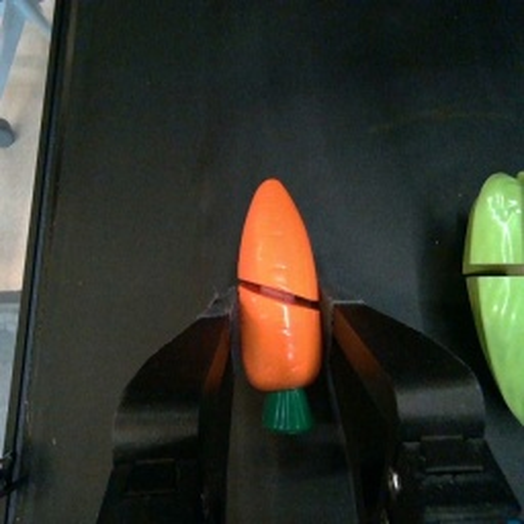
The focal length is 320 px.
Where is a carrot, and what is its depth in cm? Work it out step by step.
Pixel: (277, 275)
Edges: (241, 307), (317, 303)
Span in the image = sqrt((317 - 241)^2 + (307 - 303)^2) = 76 px
True span ≈ 3.1 cm
Depth = focal length * true span / span in the image = 320 * 3.1 / 76 = 13.1 cm
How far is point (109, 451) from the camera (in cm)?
16.2
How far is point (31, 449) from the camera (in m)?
0.168
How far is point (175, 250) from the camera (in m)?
0.182
